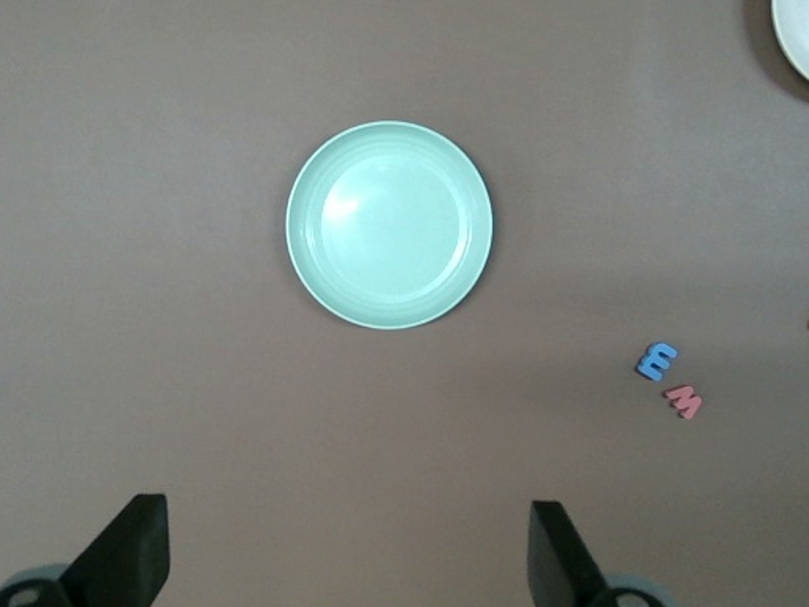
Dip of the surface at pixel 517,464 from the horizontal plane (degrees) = 0
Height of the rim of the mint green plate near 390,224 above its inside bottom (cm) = 1.8
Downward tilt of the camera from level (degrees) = 83
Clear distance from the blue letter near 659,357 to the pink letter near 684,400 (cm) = 1.8
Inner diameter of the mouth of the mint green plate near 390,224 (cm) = 18.8
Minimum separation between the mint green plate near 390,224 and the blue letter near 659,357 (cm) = 19.1
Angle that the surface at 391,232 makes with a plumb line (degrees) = 89
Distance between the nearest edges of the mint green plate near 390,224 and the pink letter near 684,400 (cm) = 23.2
